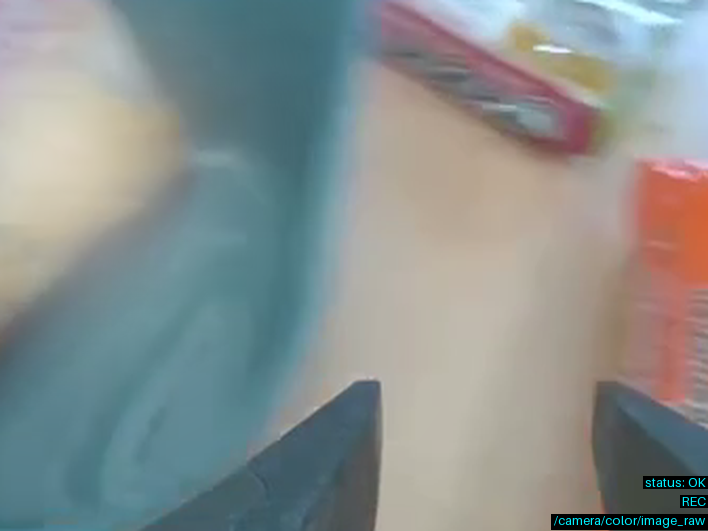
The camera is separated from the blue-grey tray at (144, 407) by 0.177 meters.
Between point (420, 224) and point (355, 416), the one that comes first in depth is point (355, 416).
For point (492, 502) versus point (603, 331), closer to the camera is point (492, 502).
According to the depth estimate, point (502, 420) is 0.183 meters from the camera.
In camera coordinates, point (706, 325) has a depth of 0.167 meters.
